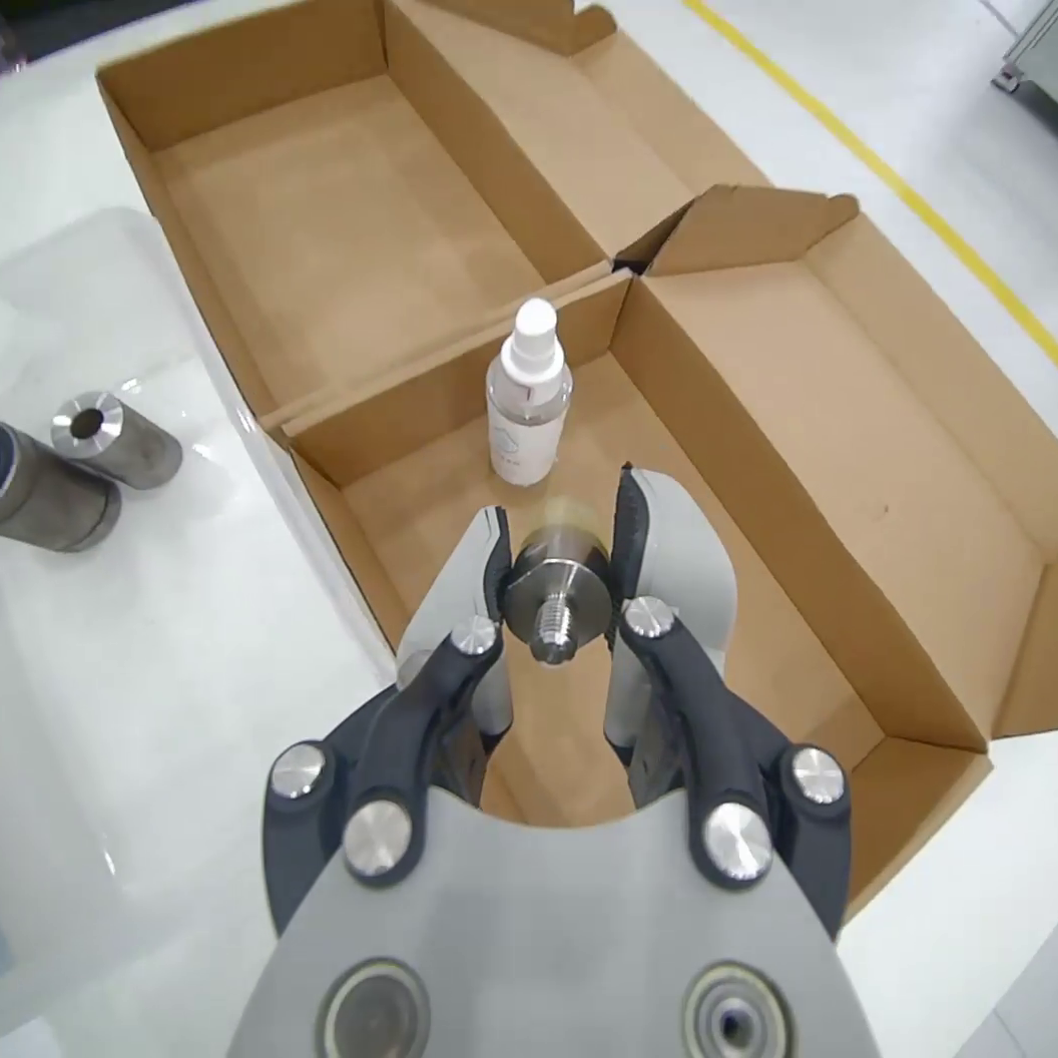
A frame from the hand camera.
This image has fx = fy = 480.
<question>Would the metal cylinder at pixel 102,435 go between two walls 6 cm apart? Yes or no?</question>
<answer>yes</answer>
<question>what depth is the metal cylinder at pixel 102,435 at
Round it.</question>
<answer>23 cm</answer>
